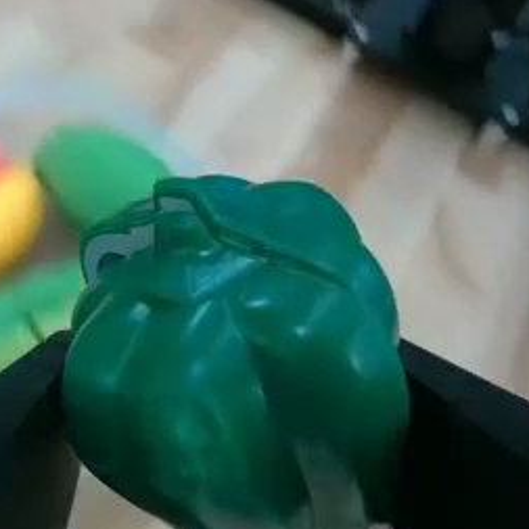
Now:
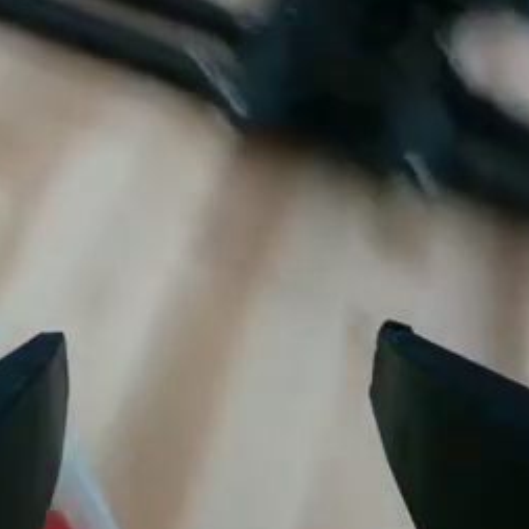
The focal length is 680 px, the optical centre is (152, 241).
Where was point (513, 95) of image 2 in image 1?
out of view
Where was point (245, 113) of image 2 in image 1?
[367, 40]
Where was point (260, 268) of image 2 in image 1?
[365, 165]
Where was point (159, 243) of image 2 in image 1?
[287, 131]
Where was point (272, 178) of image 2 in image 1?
[383, 105]
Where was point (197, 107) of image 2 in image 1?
[326, 41]
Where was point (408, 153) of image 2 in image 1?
[501, 105]
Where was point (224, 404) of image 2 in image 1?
hidden
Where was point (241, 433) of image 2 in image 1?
hidden
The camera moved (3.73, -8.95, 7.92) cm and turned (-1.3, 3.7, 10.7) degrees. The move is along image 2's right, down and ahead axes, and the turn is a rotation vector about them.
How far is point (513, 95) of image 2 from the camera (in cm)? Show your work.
Same point in image 1: out of view, so can't triangulate
Depth by eye: about 44.7 cm
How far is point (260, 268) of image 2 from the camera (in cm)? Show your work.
Same point in image 1: (365, 165)
Lens distortion: small
Without the rotation = (365, 165) rotated by (1.3, -3.7, -10.7) degrees = (300, 117)
Shift in y = 117 - 268 = -151 px
Pixels from centre = 117 - 241 = -124 px
Depth = (focal length * move down - pixels from centre * move ahead) / shift = (680 * (-8.95) - (-124) * 7.92) / (-151) = (-6086 - (-982.08)) / (-151) = -5103.92 / (-151) = 33.8 cm
